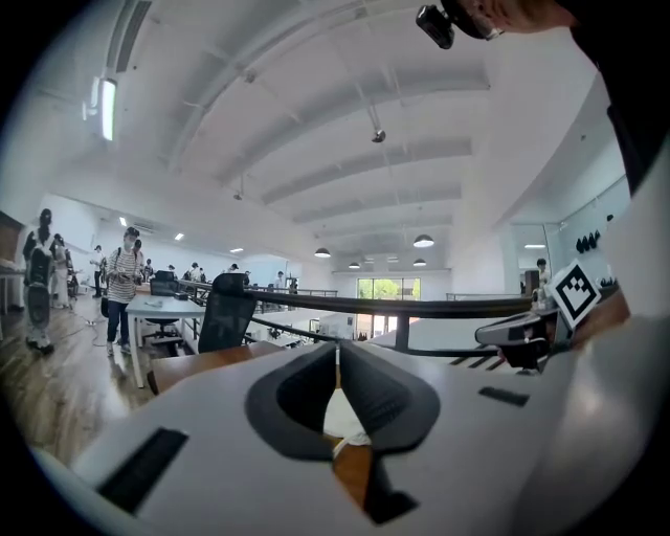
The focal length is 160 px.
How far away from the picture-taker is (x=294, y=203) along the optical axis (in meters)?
4.360

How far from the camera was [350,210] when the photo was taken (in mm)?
4465

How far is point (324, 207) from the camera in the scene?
4648 millimetres

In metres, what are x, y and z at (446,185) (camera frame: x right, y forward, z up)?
(2.712, 3.176, 1.969)

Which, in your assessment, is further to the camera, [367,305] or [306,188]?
[306,188]

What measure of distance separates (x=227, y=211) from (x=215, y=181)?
2.774 feet

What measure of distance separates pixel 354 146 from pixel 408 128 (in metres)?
1.015

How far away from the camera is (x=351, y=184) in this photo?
356.1cm

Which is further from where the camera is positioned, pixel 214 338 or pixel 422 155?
pixel 422 155

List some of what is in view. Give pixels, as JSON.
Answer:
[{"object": "bag", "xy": [340, 416]}]

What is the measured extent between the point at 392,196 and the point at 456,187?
1709 mm

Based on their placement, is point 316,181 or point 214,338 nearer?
point 214,338

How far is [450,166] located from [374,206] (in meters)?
2.150

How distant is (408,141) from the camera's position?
228.5 centimetres

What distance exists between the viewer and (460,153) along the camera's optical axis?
215.1 centimetres

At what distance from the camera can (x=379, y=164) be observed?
2831mm

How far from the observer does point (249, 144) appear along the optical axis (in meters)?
2.315

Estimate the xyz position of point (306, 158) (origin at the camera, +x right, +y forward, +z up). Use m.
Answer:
(-0.600, 2.829, 2.184)
